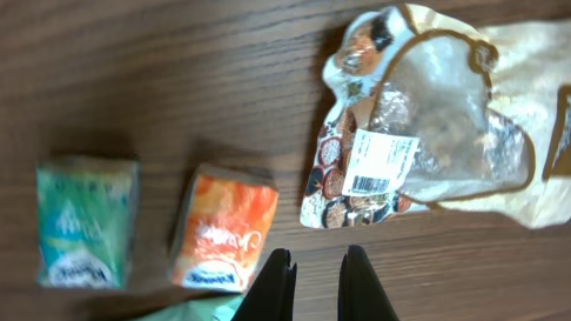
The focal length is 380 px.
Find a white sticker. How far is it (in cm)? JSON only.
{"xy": [383, 152], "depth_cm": 23.9}
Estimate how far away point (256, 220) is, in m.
0.234
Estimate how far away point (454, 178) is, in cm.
25.7
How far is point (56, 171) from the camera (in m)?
0.206
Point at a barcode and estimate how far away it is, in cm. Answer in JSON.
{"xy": [368, 185], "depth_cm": 24.5}
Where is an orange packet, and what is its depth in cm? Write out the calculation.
Position in the image: (232, 198)
Opposite edges: (208, 288), (238, 172)
Apparent span = √((238 − 208)² + (288 − 172)²) = 120 px
Real span ≈ 7.6 cm
Depth = focal length × real span ÷ apparent span = 380 × 7.6 ÷ 120 = 24.1 cm
